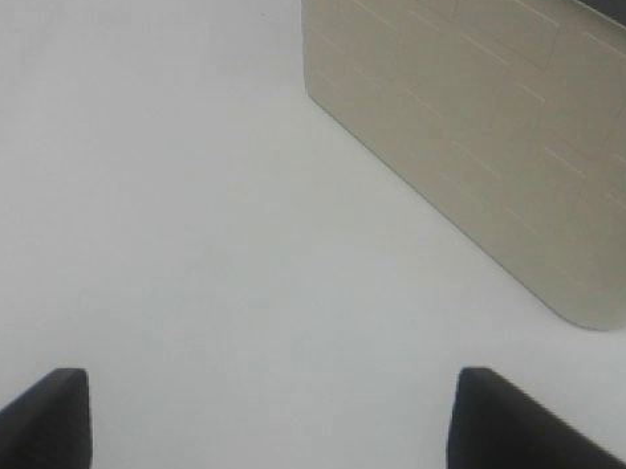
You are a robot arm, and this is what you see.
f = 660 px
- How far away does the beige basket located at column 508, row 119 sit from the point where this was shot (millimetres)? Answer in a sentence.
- The beige basket located at column 508, row 119 lies at roughly 372 millimetres from the camera.
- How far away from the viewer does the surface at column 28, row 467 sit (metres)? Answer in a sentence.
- The surface at column 28, row 467 lies at roughly 0.089 metres from the camera.
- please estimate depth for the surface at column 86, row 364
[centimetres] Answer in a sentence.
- The distance from the camera to the surface at column 86, row 364 is 38.7 centimetres.
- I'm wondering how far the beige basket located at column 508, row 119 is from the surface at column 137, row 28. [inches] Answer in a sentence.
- The surface at column 137, row 28 and the beige basket located at column 508, row 119 are 15.2 inches apart.
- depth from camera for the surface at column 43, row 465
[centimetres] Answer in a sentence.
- The surface at column 43, row 465 lies at roughly 9.4 centimetres from the camera.
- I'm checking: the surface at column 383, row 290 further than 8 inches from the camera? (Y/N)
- Y.
